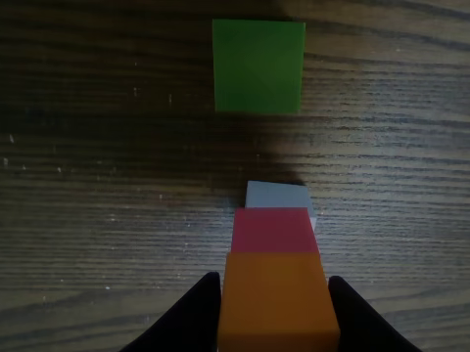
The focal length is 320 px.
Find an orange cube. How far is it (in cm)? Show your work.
Pixel: (277, 313)
Edge pixels: (222, 302), (330, 302)
Size in the image = 330 − 222 = 108 px
True size ≈ 2.5 cm
Depth = focal length × true size ÷ size in the image = 320 × 2.5 ÷ 108 = 7.4 cm
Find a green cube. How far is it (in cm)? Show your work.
Pixel: (258, 45)
Edge pixels: (255, 111), (259, 20)
Size in the image = √((259 − 255)² + (111 − 20)²) = 91 px
True size ≈ 2.5 cm
Depth = focal length × true size ÷ size in the image = 320 × 2.5 ÷ 91 = 8.8 cm
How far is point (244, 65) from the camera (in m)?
0.090
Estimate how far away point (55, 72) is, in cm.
11.4
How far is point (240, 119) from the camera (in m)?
0.125
